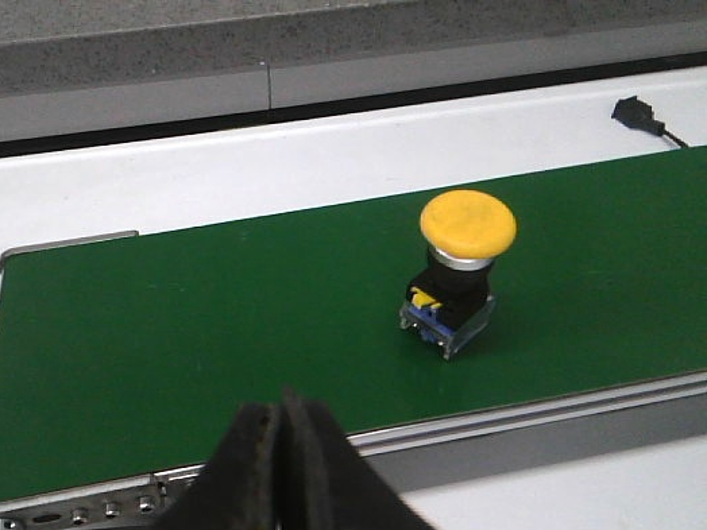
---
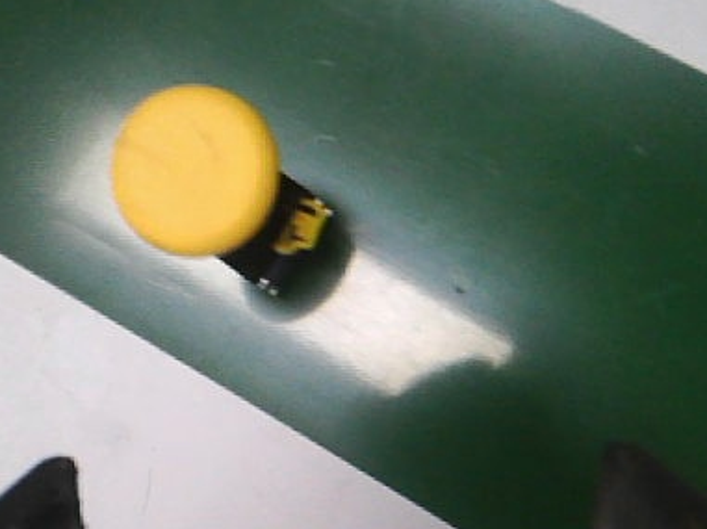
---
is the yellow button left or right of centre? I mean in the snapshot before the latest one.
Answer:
right
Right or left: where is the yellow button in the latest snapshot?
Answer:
left
